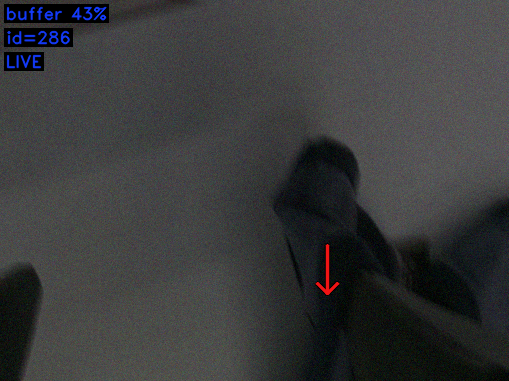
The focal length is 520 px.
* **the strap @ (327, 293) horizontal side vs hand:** Right.
